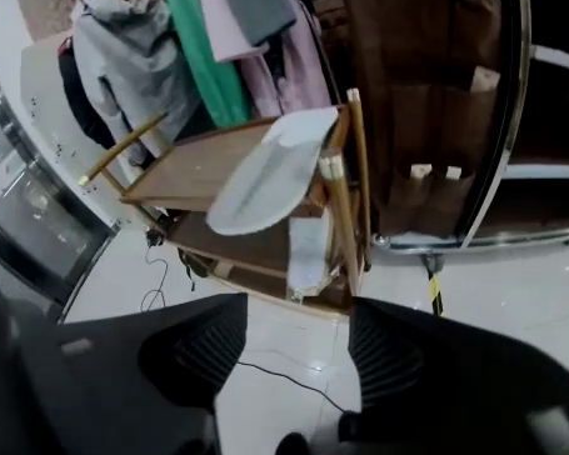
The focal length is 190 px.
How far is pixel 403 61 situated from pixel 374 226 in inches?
20.34

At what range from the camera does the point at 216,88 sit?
40.5cm

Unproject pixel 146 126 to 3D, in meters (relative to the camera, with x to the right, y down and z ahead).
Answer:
(-0.487, -0.333, 0.532)

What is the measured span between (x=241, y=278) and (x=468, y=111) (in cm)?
100.8

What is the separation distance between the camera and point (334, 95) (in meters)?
0.432

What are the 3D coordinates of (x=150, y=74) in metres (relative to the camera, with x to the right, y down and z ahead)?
(-0.564, -0.597, 0.543)

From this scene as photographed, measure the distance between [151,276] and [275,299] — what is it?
106.0 centimetres

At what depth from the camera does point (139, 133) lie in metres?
0.515

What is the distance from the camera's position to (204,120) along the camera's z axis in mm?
920

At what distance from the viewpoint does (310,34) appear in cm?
31.5

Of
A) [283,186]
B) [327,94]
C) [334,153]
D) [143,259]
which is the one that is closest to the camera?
[334,153]

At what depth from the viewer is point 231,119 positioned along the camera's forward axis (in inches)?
18.66

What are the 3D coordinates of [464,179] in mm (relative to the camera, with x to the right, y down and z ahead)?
(416, -102, 318)

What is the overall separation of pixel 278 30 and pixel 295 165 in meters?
0.300

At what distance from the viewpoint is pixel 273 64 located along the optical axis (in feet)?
1.434

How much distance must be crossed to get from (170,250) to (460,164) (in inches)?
65.96

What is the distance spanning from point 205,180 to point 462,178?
0.561 m

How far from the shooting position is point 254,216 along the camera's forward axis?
0.599 ft

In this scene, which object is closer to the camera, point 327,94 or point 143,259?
point 327,94

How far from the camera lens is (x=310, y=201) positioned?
0.184 metres

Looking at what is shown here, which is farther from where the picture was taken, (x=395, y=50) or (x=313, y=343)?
(x=313, y=343)

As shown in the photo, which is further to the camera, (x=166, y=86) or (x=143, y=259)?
(x=143, y=259)

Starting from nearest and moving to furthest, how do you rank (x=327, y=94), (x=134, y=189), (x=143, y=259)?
(x=327, y=94)
(x=134, y=189)
(x=143, y=259)
